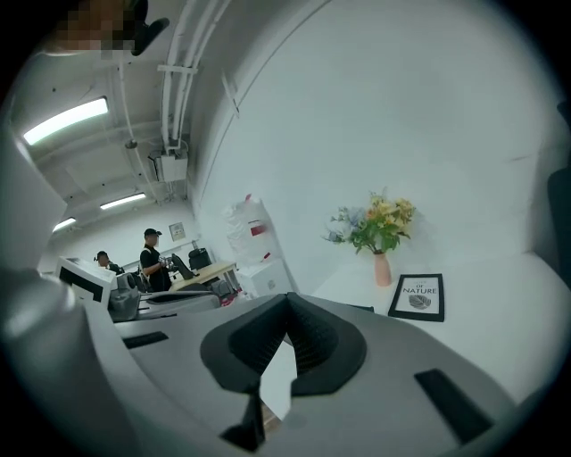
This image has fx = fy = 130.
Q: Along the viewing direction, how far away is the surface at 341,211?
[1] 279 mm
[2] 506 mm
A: 2
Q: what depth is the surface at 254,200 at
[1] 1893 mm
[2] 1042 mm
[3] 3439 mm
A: 2
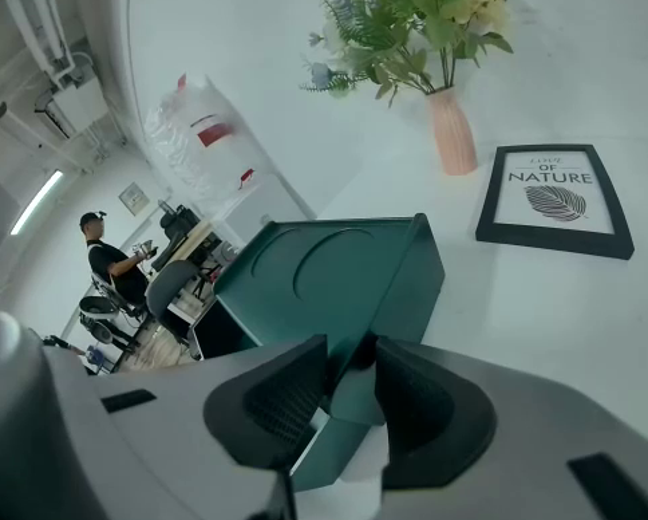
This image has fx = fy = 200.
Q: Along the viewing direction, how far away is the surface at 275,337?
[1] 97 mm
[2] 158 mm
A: 2
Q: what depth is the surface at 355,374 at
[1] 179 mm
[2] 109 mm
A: 2
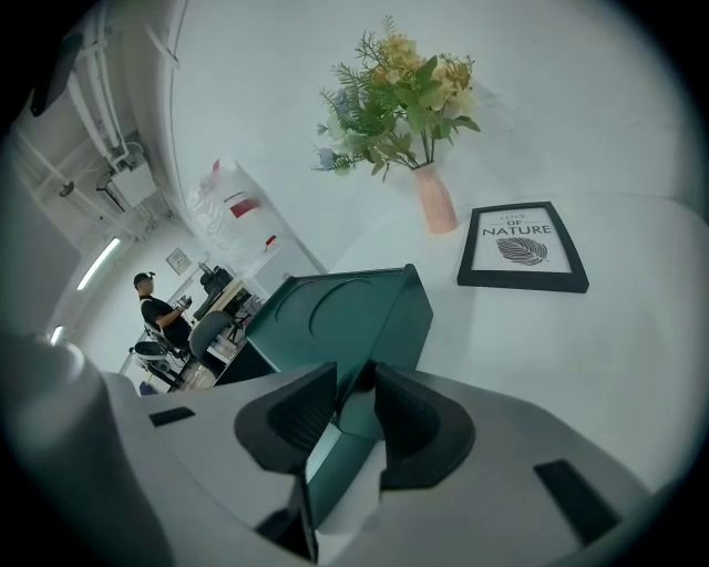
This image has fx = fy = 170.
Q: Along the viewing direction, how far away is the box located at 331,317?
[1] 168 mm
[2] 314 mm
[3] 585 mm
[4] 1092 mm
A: 1
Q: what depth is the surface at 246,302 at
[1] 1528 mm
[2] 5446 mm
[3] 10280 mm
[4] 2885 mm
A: 4
